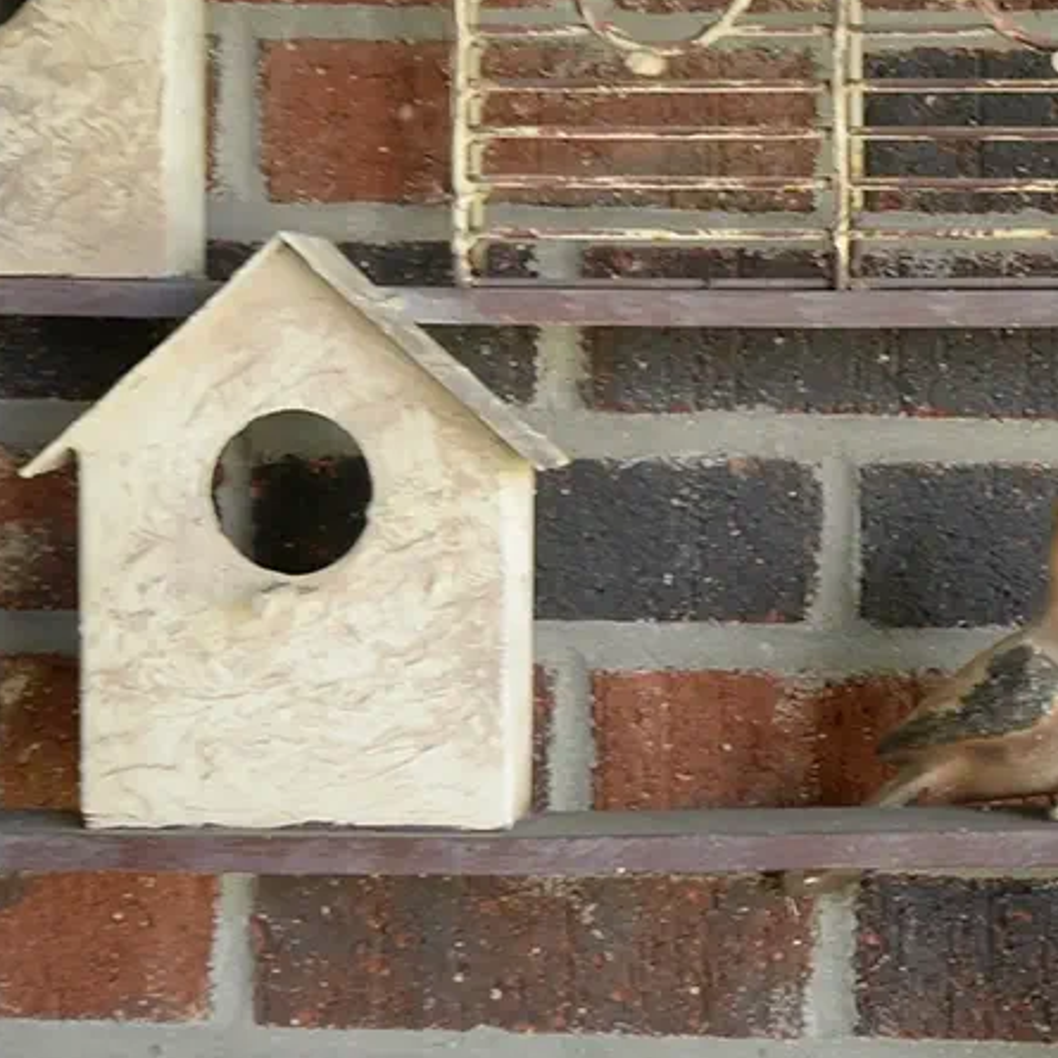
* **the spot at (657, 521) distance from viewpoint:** 1.142 meters
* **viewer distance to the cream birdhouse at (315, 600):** 1.048 meters
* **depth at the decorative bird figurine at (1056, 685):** 1.045 meters
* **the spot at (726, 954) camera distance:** 1.149 meters
